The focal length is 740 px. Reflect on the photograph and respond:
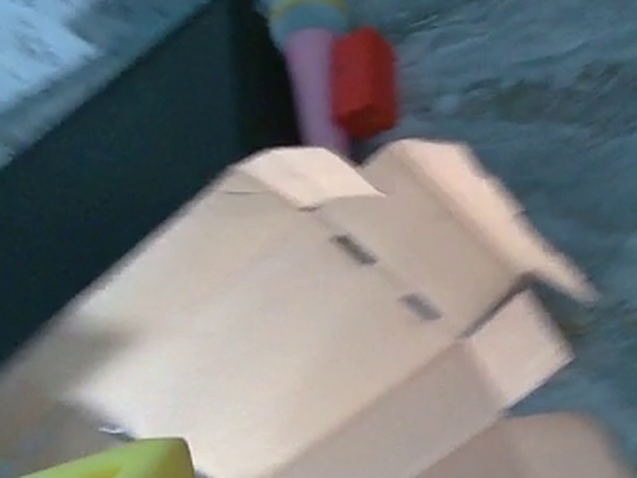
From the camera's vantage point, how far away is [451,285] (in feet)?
1.08

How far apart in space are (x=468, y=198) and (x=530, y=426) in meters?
0.10

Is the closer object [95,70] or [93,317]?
[93,317]

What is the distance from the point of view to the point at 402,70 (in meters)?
0.45

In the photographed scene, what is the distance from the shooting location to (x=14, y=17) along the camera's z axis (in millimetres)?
721

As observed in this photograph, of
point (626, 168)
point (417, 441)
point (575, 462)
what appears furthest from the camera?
point (417, 441)

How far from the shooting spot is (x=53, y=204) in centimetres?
53.5

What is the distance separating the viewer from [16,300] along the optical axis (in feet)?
1.71

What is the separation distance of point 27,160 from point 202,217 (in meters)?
0.35

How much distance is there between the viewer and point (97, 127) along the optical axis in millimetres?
537

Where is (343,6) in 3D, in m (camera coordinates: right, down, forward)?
(0.017, -0.153, 0.478)

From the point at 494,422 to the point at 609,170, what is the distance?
129 mm

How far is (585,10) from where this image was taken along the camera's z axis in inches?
14.79

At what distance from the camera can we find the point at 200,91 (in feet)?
1.53

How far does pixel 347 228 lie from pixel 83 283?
229mm

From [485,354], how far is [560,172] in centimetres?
9.7

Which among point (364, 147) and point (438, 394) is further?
point (364, 147)

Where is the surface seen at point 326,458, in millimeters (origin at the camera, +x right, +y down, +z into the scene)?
(5, 108, 372)

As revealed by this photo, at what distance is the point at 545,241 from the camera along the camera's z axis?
344 millimetres

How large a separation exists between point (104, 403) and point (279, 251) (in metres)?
0.11

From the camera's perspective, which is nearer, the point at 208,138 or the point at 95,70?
the point at 208,138

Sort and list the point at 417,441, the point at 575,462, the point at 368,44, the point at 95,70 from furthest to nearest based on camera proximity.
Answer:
the point at 95,70 → the point at 368,44 → the point at 417,441 → the point at 575,462

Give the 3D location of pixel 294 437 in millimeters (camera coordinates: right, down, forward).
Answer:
(-11, 98, 374)
